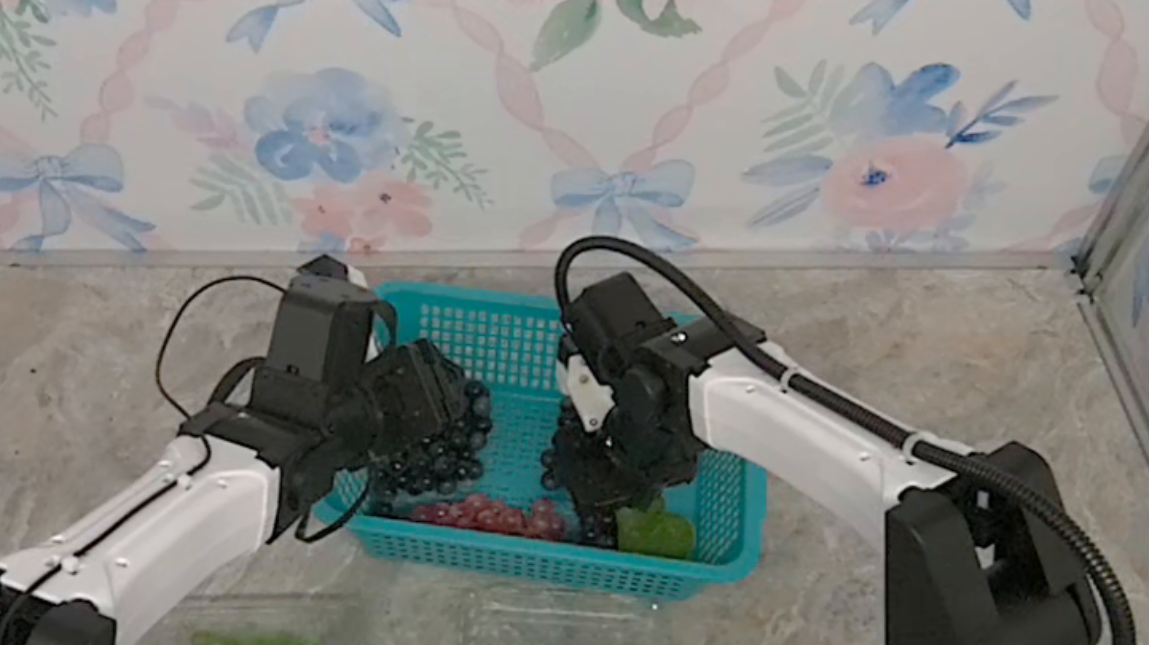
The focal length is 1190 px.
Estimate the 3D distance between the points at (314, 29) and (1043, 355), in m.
0.761
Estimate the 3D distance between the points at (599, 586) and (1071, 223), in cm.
68.0
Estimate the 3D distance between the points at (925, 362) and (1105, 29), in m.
0.334
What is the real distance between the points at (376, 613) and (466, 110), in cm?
47.6
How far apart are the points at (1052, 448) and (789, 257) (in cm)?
32.5
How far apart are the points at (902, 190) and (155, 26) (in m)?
0.743
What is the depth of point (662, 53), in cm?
108.2
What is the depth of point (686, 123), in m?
1.143
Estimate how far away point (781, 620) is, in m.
0.979
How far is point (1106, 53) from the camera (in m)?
1.076
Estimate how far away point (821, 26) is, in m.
1.062
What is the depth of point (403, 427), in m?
0.836
